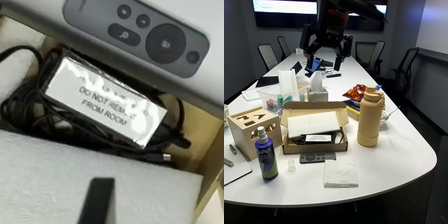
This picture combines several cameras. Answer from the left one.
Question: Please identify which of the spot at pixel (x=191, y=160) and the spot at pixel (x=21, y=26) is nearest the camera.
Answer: The spot at pixel (x=21, y=26).

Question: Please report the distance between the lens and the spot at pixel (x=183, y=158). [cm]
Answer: 54.0 cm.

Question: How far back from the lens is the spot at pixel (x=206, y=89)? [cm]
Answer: 51.5 cm.

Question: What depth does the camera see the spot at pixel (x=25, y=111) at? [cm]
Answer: 48.1 cm.

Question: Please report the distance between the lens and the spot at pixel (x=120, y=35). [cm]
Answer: 48.0 cm.

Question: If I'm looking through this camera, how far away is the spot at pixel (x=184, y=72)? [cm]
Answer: 50.0 cm.

